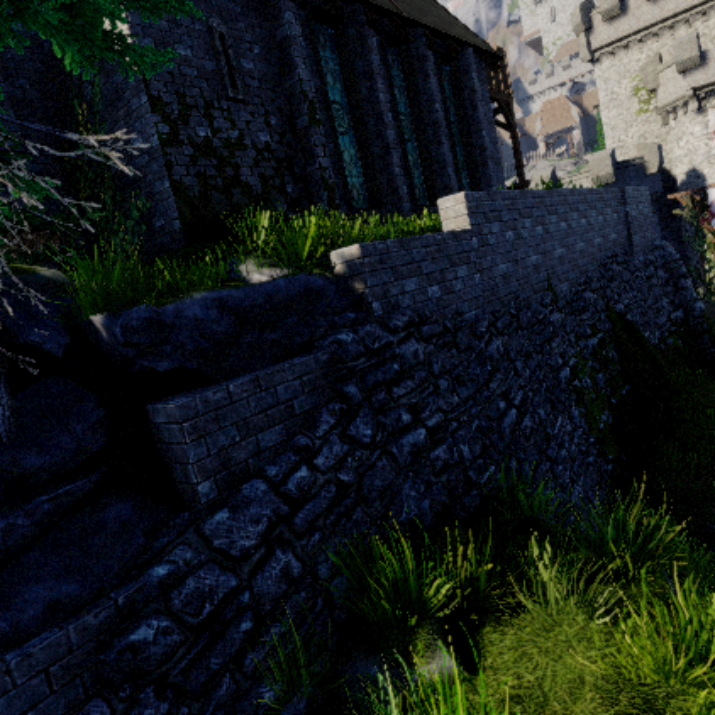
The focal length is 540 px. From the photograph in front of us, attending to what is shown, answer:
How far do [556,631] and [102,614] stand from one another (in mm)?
3557

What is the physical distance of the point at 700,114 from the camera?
3719 cm

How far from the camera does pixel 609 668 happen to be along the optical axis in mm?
3842

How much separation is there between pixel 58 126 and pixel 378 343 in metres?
9.43

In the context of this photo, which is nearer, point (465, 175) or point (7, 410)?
point (7, 410)

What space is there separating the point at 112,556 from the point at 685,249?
4642 cm

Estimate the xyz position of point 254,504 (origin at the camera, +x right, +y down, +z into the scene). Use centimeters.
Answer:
(-94, 134, 491)

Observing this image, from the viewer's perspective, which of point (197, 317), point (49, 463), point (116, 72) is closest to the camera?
point (49, 463)

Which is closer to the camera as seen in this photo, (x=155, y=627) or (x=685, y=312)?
(x=155, y=627)

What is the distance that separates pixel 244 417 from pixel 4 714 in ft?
9.01

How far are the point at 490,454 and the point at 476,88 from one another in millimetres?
15575

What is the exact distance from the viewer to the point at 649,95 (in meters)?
41.5

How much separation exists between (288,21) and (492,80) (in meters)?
16.5

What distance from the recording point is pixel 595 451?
10.8 m

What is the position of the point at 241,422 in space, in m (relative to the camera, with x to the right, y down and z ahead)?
(-1.11, 0.63, 5.14)

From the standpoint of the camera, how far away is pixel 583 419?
10903 millimetres

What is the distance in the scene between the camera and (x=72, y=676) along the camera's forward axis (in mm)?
3813

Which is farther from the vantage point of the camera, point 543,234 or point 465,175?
point 465,175

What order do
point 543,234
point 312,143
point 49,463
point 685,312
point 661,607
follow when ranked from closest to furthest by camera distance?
point 661,607 → point 49,463 → point 543,234 → point 312,143 → point 685,312

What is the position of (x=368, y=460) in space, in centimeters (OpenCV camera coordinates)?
(12, 112, 588)

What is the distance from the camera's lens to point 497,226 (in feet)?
32.1

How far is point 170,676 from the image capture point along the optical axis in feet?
13.4

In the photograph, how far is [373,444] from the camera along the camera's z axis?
606 cm
